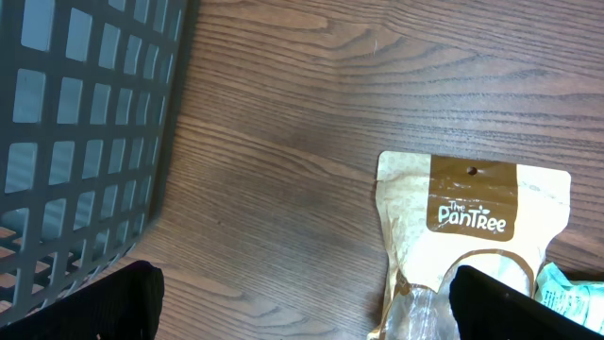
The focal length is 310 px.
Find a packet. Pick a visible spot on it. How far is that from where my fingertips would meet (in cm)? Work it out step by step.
Where the fingertips would meet: at (300, 279), depth ≈ 9.5 cm
Packet: at (475, 212), depth ≈ 24.6 cm
Ahead = object depth − fingertip depth = 24.6 − 9.5 = 15.1 cm
Right of the fingertips ≈ 14.0 cm
Down from the fingertips ≈ 0.0 cm
Straight-line distance = √(ahead² + right² + down²) = √(15.1² + 14.0² + 0.0²) = 20.6 cm
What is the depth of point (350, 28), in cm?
27.4
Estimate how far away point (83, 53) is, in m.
0.171
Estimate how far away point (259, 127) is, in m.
0.301
